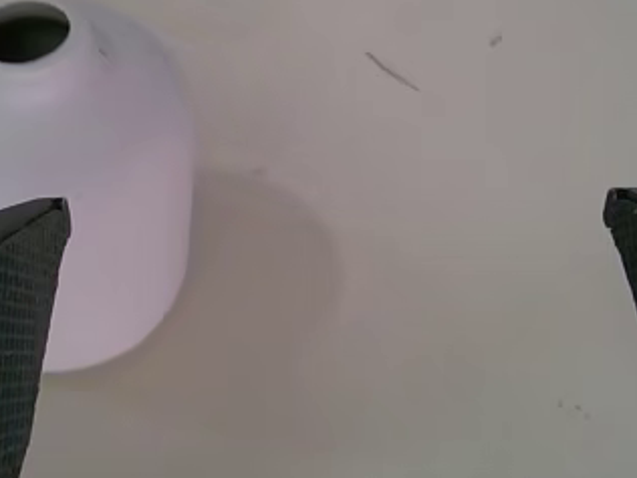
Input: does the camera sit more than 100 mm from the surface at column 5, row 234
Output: no
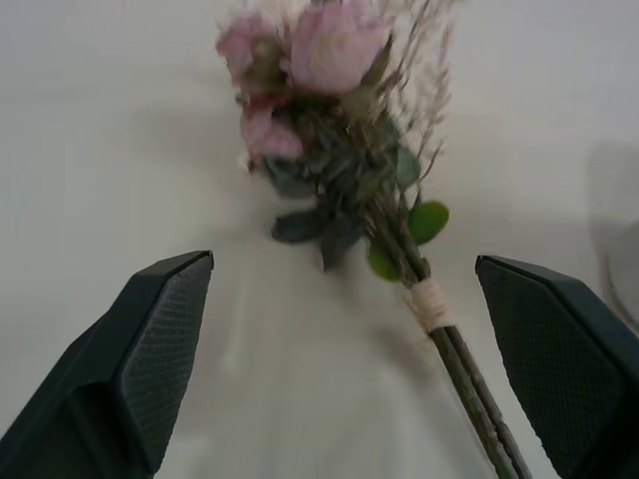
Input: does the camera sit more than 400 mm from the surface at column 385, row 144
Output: no
